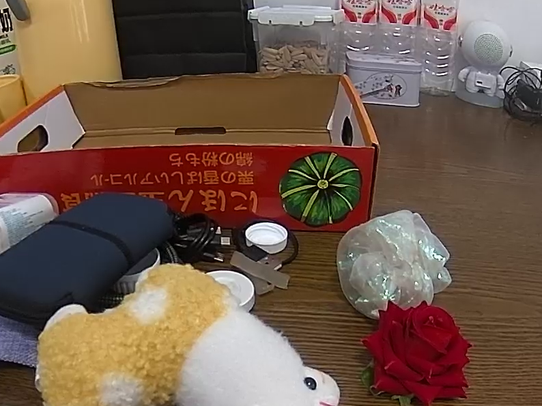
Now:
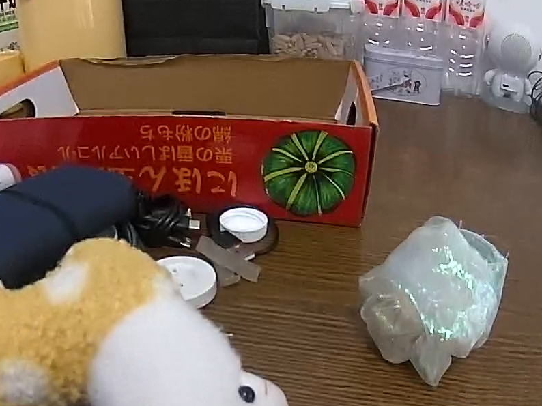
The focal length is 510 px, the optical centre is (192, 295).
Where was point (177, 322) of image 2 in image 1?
[250, 330]
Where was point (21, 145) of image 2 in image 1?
[50, 174]
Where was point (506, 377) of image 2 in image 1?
[502, 353]
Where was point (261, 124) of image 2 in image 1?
[278, 149]
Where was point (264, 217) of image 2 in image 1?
[283, 229]
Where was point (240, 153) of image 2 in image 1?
[258, 174]
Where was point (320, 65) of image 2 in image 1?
[312, 80]
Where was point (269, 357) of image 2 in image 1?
[310, 352]
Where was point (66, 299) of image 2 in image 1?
[154, 319]
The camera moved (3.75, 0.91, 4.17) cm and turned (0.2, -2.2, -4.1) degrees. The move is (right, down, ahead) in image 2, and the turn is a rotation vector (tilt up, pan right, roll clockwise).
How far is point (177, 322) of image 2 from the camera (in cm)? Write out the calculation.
Same point in image 1: (250, 330)
Lens distortion: small
With the camera's turn undone = (250, 330) rotated by (-0.2, 2.2, 4.1) degrees = (267, 337)
Shift in x = 267 - 177 = 90 px
Pixels from centre = 267 - 192 = 75 px
Depth = (focal length * move right - pixels from centre * move ahead) / shift = (510 * 3.75 - 75 * 4.17) / 90 = (1912.5 - 312.75) / 90 = 1599.75 / 90 = 17.8 cm
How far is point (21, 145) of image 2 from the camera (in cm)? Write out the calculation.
Same point in image 1: (50, 174)
Lens distortion: too large to triangulate
Estimated depth: about 34.0 cm
